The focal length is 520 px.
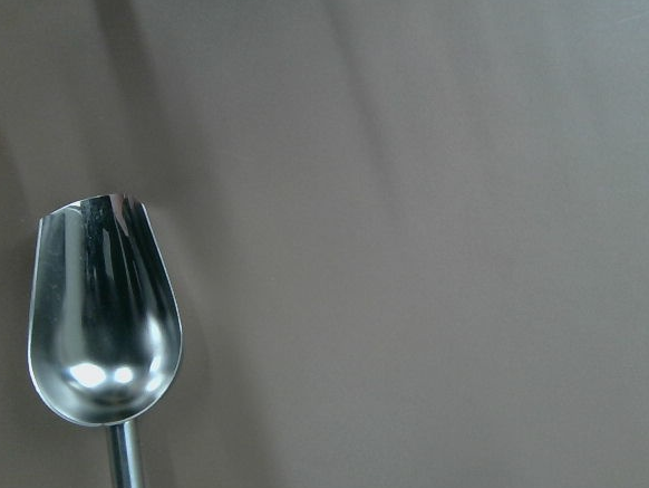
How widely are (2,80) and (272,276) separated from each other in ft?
0.761

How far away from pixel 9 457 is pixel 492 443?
1.135 ft

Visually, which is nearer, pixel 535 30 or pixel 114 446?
pixel 114 446

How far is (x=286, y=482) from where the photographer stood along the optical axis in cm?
37.1

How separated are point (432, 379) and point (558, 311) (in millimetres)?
102

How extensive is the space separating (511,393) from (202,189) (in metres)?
0.264

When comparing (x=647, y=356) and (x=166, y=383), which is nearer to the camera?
(x=166, y=383)

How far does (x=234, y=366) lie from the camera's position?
368 mm

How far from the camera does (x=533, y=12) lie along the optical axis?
35.9 centimetres

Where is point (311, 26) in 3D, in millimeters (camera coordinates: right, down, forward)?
(-9, -152, 359)

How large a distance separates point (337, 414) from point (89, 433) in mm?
177

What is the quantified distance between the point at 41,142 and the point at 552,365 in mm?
394

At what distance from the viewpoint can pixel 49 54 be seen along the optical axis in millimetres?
360

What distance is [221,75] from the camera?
14.19 inches

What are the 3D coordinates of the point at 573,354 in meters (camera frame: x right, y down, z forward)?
(0.179, 0.079, 0.367)

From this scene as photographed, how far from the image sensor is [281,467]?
37.0 centimetres

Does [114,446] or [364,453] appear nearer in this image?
[114,446]

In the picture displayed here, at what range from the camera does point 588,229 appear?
364 millimetres

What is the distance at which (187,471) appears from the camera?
14.59 inches

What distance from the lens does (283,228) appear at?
0.364 metres

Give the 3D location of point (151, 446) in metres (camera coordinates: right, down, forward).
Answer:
(-0.124, 0.144, 0.370)
